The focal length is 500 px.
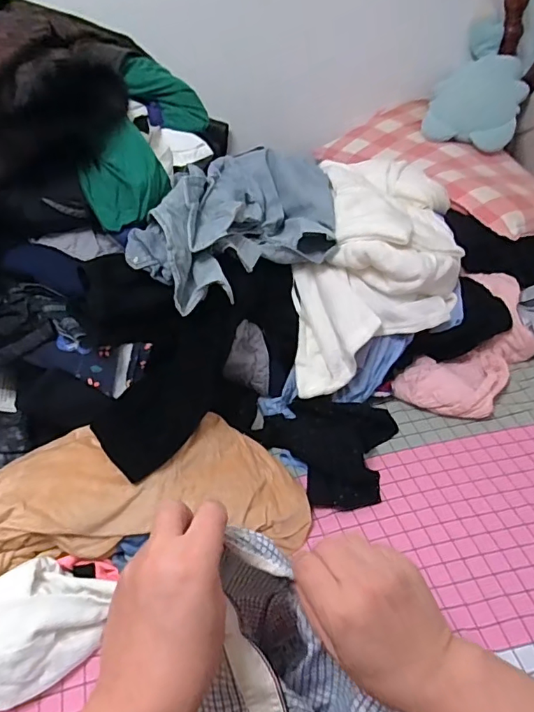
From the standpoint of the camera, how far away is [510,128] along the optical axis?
4.639 ft

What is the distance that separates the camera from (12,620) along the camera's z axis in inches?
25.24

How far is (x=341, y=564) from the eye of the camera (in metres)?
0.360

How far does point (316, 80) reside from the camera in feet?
5.544

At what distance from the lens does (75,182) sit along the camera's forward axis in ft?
2.758

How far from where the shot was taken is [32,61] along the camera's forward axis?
2.906ft

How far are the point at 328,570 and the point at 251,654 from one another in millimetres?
97

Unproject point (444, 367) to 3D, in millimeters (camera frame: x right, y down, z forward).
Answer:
(360, 24, 1014)

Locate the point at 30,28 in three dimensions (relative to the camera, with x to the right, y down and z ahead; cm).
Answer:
(-43.0, -59.4, 91.0)

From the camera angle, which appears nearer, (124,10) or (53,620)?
(53,620)

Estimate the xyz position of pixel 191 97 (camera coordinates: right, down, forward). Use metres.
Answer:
(-0.162, -0.555, 1.073)

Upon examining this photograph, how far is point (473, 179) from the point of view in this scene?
1.329 metres

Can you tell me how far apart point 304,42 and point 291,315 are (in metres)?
1.159

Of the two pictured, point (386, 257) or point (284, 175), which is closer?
point (386, 257)

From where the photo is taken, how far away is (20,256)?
880 mm

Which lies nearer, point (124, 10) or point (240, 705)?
point (240, 705)

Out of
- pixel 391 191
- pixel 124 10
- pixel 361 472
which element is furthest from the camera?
pixel 124 10

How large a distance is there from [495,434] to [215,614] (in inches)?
30.74

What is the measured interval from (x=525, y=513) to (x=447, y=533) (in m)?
0.132

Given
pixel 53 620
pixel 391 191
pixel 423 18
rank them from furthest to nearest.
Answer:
1. pixel 423 18
2. pixel 391 191
3. pixel 53 620

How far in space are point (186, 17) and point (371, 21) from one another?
24.62 inches

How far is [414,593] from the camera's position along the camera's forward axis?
1.152 ft

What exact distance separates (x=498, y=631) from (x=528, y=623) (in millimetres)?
42
